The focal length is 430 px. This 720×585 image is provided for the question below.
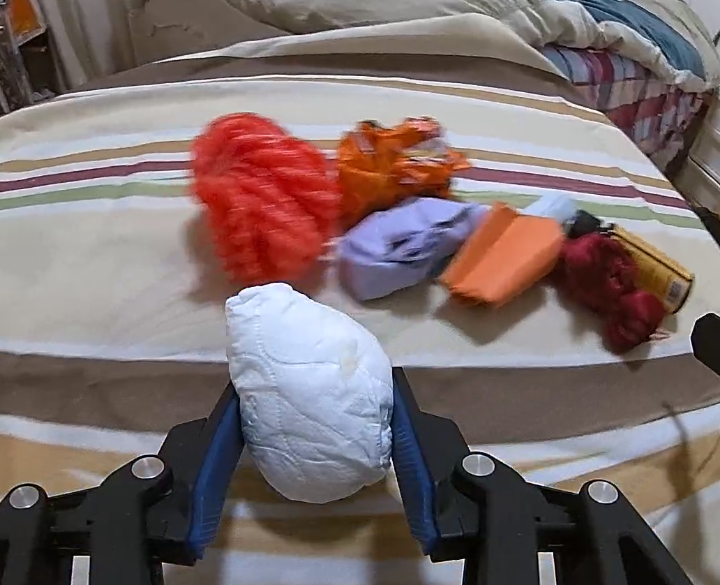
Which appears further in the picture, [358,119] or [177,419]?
[358,119]

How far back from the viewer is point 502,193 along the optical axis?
0.215 m

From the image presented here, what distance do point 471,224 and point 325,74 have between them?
19.2 cm

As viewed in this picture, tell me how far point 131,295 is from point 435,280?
122 mm

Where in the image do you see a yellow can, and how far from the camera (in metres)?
(656, 265), 0.164 metres

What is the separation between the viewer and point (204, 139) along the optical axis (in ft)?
0.509

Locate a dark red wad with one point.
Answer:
(610, 286)

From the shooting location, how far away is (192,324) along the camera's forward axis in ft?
0.486

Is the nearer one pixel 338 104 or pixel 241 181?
pixel 241 181

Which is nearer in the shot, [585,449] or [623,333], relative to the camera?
[585,449]

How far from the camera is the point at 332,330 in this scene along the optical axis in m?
0.103

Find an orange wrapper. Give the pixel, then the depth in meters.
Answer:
[394,164], 0.173 meters

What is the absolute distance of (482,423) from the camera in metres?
0.135

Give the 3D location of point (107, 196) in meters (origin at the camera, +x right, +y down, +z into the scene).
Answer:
(-0.129, -0.050, 0.190)

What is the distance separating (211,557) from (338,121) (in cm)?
23.4

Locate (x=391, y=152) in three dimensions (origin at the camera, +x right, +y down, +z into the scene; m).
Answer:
(0.014, -0.059, 0.175)

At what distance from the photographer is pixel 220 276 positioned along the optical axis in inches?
6.44

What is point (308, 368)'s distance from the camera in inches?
3.81

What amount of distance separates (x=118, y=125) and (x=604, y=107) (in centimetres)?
76.1

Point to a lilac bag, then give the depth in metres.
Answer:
(401, 244), 0.160 metres

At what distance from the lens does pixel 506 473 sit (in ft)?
0.248

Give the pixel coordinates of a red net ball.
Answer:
[265, 206]

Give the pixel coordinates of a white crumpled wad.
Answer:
(303, 370)
